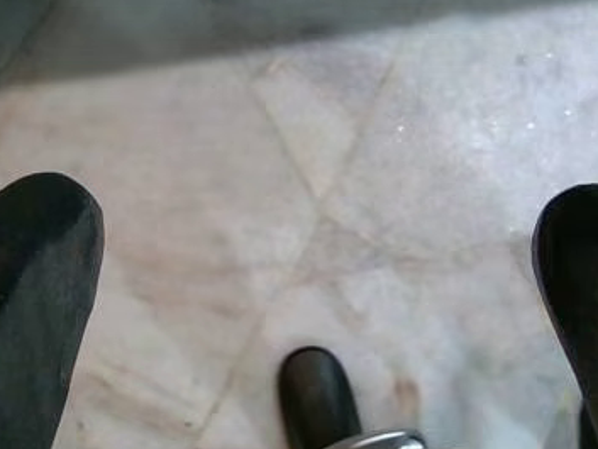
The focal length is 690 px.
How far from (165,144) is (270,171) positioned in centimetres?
10.7

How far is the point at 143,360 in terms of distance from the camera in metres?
0.656

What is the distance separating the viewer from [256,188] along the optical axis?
2.201 feet

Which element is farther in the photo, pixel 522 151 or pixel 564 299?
pixel 522 151

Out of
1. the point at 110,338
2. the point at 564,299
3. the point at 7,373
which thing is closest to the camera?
the point at 7,373

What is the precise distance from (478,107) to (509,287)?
177 millimetres

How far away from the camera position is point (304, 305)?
664mm

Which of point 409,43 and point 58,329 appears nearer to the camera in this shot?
point 58,329

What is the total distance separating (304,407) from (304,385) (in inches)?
0.76

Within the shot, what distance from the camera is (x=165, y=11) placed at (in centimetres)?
68.2

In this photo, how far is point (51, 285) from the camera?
83 mm

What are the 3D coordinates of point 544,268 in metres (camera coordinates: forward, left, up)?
(0.104, -0.036, -0.006)

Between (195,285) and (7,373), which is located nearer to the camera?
(7,373)

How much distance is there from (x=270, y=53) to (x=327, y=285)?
0.236 meters

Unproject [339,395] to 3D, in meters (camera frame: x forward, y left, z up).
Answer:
(0.644, -0.036, -0.155)

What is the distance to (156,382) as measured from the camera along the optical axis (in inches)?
25.81

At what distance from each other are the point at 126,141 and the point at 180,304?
16.8 centimetres

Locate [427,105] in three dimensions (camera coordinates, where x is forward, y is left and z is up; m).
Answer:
(0.683, -0.127, 0.118)

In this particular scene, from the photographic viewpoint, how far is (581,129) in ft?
2.263

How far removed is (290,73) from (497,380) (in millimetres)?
354

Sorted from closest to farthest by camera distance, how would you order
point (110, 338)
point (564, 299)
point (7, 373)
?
1. point (7, 373)
2. point (564, 299)
3. point (110, 338)

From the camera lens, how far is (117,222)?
66.6 cm

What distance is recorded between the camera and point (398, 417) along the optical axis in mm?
661
